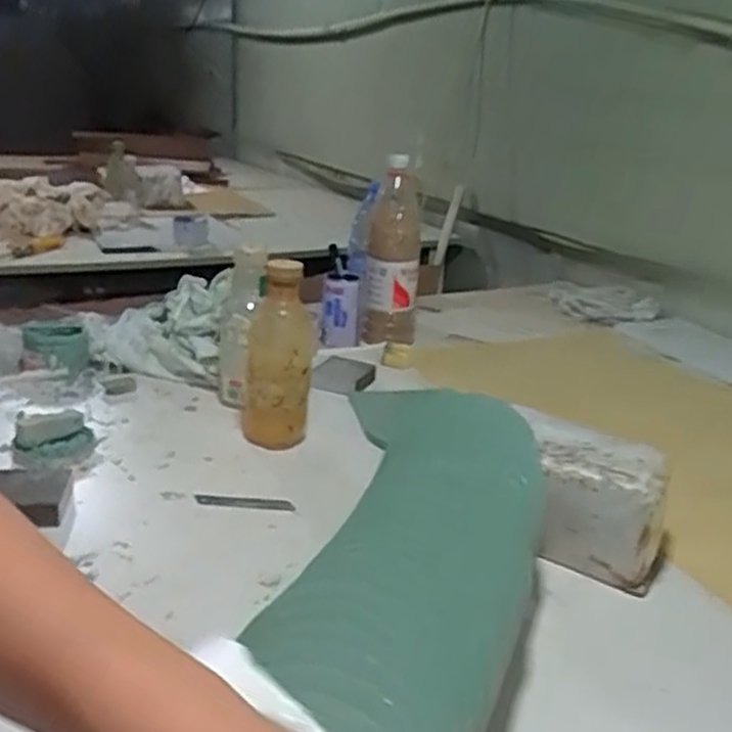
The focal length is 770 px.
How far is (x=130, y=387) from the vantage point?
1024 mm

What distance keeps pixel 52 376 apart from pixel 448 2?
1.22 m

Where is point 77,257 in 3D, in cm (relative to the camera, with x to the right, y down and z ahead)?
(-68.4, -25.8, 183.2)

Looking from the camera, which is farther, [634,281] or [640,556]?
[634,281]

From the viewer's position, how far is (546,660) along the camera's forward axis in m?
0.61

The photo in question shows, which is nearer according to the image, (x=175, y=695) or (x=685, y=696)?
(x=175, y=695)

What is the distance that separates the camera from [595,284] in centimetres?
161.7

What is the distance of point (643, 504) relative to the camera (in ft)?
2.15

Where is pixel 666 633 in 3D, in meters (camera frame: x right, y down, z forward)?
(0.249, 0.222, 0.641)

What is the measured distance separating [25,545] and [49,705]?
2.53 inches

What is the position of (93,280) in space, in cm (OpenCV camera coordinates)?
(-61.5, -19.3, 174.7)

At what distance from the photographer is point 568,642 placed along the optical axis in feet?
2.07

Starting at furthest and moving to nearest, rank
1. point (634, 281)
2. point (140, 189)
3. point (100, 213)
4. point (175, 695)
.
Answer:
point (140, 189), point (100, 213), point (634, 281), point (175, 695)

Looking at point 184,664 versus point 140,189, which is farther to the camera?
point 140,189

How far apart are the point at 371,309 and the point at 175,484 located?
1.928 feet

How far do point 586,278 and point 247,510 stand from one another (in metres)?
1.13

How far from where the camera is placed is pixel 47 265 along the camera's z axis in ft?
5.67

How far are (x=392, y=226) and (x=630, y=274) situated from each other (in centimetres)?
59.5

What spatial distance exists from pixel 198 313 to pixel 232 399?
173 mm

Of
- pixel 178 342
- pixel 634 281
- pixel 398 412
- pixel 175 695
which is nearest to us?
pixel 175 695

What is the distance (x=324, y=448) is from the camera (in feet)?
3.06

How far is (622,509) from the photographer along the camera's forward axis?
0.66 metres

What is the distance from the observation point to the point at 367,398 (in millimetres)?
1029
